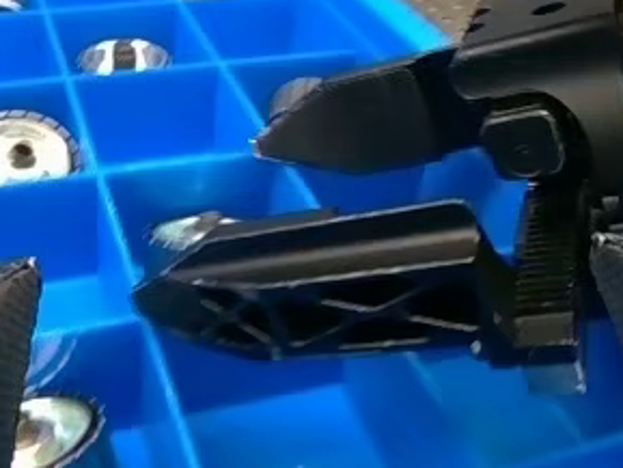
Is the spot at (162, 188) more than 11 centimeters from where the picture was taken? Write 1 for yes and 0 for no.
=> 1
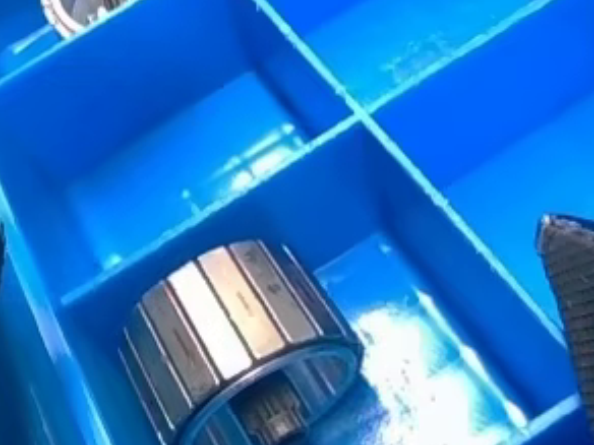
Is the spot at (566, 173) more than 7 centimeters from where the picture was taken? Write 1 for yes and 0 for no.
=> 1
